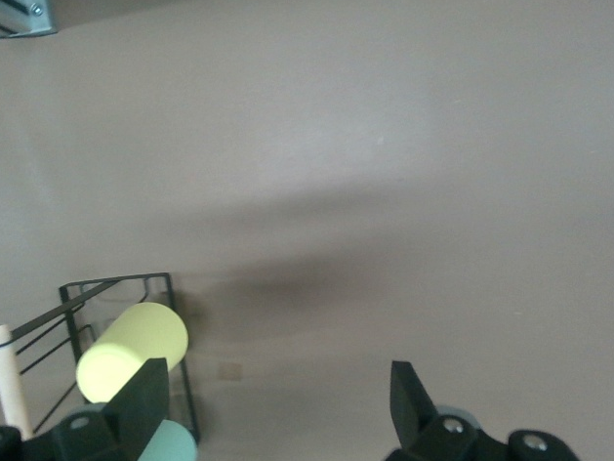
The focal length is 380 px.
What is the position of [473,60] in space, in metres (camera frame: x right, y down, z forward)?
(0.180, -0.184, 0.405)

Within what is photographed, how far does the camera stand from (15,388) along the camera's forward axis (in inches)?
11.27

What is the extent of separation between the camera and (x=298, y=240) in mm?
439

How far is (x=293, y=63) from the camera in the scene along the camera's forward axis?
1.344ft

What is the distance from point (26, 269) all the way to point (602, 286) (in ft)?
2.25

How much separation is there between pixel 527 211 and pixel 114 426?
449 mm

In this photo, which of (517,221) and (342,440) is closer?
(517,221)

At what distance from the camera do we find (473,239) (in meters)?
0.43

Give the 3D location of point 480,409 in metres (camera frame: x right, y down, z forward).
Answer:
(0.217, 0.224, 0.466)

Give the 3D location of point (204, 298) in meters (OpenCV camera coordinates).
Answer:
(-0.123, 0.081, 0.452)

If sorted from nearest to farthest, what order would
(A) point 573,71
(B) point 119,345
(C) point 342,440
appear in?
1. (B) point 119,345
2. (A) point 573,71
3. (C) point 342,440

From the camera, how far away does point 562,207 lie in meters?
0.43

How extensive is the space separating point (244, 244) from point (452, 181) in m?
0.25

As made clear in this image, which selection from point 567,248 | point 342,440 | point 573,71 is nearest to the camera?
point 573,71

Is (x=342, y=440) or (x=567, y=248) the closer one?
(x=567, y=248)

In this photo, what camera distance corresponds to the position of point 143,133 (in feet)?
1.39

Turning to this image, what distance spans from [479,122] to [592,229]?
181mm

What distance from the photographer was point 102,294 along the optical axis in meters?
0.45

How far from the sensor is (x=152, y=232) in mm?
441

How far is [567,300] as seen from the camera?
0.44 metres

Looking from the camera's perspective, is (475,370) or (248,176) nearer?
(248,176)

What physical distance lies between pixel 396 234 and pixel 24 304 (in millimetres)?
456

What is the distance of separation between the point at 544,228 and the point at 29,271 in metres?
0.61
